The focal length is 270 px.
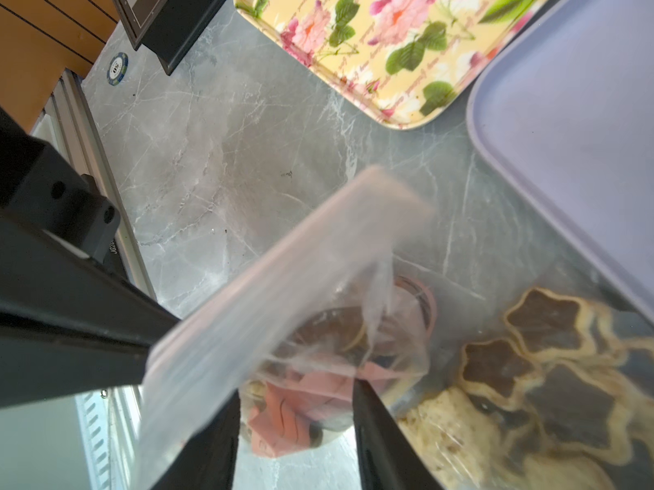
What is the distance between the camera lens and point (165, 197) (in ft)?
0.83

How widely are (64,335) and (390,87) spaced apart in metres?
0.20

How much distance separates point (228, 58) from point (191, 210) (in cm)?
13.6

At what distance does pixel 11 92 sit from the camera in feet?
1.19

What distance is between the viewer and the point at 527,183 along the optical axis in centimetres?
14.7

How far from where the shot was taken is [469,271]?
154 millimetres

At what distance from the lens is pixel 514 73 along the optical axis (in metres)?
0.16

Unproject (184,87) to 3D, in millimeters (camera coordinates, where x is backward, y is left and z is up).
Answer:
(-263, 147, 150)

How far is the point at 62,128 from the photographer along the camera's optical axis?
0.36m

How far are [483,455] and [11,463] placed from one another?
51.6cm

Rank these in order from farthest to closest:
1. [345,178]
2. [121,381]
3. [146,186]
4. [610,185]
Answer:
[146,186] → [345,178] → [610,185] → [121,381]

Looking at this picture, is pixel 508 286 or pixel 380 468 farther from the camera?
pixel 508 286

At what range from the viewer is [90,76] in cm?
34.4

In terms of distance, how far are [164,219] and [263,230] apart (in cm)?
11.9

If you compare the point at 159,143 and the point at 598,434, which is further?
the point at 159,143

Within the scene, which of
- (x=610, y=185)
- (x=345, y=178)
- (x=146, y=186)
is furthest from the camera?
(x=146, y=186)

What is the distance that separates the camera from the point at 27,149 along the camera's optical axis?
0.259ft

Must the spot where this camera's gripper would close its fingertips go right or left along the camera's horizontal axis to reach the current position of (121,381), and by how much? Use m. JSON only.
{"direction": "left", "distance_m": 0.045}

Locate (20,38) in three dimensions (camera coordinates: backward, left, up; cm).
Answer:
(-33.0, 42.9, 27.0)

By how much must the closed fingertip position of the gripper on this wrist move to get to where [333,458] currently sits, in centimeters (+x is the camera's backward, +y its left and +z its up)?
(-7.1, -1.3, -6.9)

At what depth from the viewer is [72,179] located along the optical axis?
0.10 meters

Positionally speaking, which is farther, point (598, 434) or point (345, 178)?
point (345, 178)

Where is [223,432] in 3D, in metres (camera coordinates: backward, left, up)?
(-0.073, 0.029, -0.048)

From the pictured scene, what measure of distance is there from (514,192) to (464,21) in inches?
3.89

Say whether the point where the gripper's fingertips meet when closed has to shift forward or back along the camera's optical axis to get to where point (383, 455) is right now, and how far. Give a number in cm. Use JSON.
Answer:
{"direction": "back", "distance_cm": 2.8}

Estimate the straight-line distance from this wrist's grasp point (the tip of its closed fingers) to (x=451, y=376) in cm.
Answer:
9.3

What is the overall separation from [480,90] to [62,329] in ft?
0.64
